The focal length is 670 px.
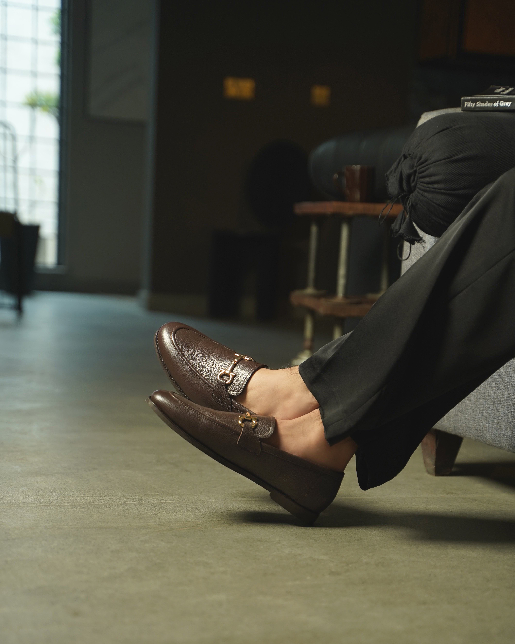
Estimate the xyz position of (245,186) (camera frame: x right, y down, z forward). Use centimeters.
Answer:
(-9, -99, 491)

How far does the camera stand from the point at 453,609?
702 mm

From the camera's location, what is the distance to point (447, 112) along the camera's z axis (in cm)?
113

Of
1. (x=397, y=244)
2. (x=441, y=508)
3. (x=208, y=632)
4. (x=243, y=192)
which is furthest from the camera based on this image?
(x=243, y=192)

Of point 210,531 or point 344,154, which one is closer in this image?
point 210,531

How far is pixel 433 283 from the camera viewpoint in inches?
31.2

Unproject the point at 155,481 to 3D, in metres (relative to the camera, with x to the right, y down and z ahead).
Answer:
(-0.17, 0.26, 1.11)

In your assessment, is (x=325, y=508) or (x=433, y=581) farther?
(x=325, y=508)

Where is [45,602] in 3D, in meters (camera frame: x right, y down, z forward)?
(-0.21, 0.28, 0.67)

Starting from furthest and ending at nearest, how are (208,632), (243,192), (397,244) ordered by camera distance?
(243,192) → (397,244) → (208,632)

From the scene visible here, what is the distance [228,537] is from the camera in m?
0.88

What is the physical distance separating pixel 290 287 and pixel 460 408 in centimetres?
378

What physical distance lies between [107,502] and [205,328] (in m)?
2.89

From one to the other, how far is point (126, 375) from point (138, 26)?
492cm

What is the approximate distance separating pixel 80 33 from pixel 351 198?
15.9ft

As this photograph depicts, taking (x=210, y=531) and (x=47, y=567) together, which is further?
(x=210, y=531)

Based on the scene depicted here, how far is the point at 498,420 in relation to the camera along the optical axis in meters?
1.05

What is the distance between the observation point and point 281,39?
482 cm

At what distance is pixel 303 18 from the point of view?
4.83m

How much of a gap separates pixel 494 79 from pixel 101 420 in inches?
185

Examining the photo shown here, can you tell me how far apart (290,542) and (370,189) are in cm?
166

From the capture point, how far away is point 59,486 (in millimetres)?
1059

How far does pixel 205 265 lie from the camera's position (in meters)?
4.93
